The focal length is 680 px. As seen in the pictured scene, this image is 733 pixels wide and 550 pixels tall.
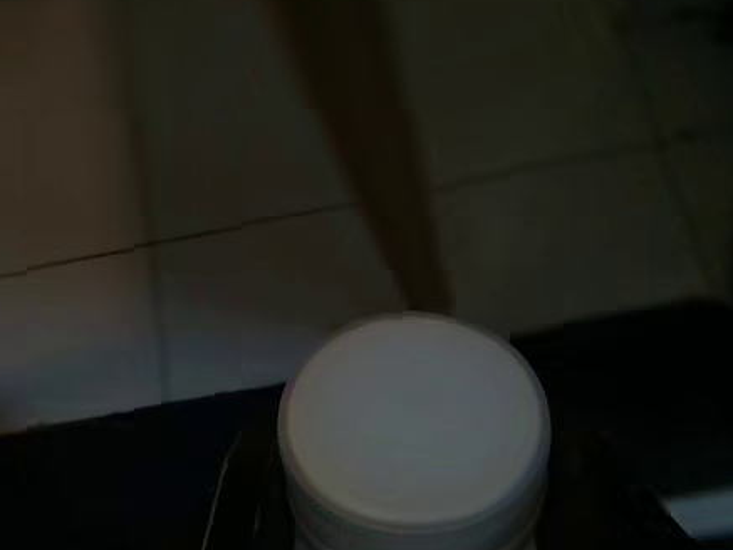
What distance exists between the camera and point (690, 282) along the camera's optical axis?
67.1 centimetres

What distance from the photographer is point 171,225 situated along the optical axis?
2.438ft

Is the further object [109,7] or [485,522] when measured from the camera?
[109,7]

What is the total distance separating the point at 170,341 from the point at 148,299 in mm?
55

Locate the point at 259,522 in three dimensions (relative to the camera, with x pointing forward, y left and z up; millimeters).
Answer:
(76, 12, -28)

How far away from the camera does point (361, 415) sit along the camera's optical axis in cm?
8.4

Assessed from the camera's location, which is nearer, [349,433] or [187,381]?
[349,433]

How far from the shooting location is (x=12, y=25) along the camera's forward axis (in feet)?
2.811

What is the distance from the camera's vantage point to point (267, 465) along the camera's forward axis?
82 millimetres

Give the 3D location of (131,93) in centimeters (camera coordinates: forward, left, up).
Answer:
(82.2, 28.6, 22.1)

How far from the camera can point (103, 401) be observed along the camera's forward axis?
0.675 meters

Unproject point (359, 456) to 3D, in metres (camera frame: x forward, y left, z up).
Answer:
(0.080, 0.001, -0.022)

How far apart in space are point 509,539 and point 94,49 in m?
0.899

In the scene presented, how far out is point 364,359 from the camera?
0.091 meters

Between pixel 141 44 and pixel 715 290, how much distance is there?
0.710m

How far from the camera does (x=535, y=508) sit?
81mm

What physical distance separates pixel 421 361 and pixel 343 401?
13 millimetres

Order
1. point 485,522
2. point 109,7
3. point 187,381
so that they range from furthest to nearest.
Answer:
1. point 109,7
2. point 187,381
3. point 485,522

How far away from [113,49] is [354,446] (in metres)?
0.877

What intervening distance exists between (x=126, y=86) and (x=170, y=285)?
280mm

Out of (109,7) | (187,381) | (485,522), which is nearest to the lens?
(485,522)

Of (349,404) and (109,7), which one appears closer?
(349,404)

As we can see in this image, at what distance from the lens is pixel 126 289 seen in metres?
0.718
